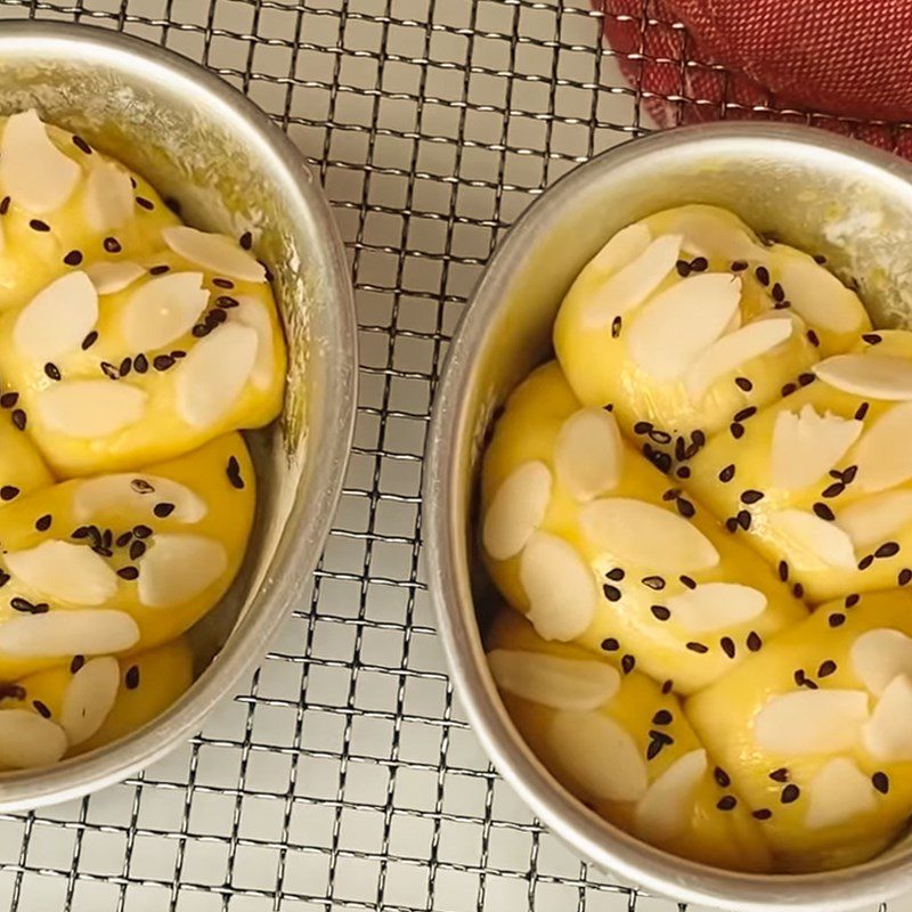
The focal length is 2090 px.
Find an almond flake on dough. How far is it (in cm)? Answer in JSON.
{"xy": [553, 678], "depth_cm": 31.2}
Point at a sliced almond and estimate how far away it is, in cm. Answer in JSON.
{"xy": [646, 536], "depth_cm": 30.8}
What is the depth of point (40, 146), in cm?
32.1
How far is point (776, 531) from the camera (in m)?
0.314
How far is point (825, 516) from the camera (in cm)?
31.2
